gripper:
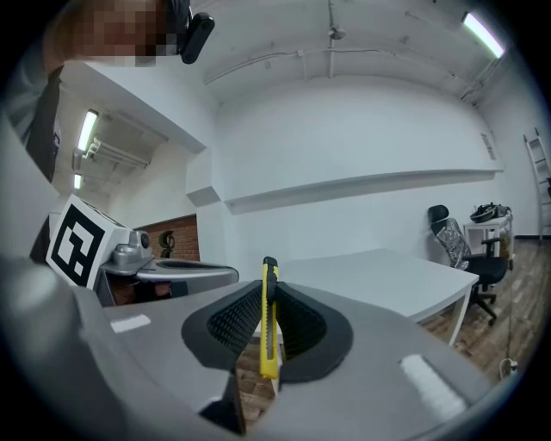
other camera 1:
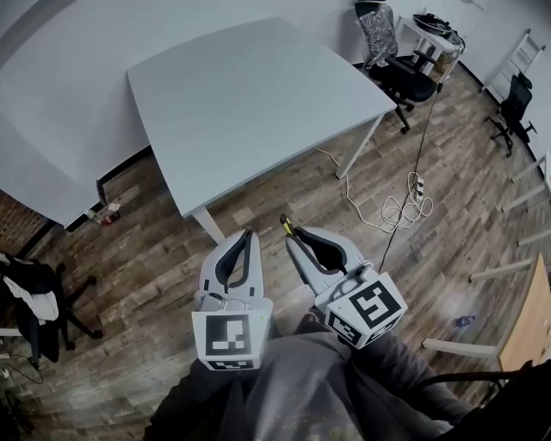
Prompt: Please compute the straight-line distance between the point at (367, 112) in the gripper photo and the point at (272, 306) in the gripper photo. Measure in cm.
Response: 189.6

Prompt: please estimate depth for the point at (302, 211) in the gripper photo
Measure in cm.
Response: 131.5

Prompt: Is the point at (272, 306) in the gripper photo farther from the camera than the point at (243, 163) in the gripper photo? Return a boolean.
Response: false

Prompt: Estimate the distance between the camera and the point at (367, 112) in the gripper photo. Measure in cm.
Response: 104.8

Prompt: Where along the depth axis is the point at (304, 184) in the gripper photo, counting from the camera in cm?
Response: 118.2

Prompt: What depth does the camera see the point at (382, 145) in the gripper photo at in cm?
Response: 100.4

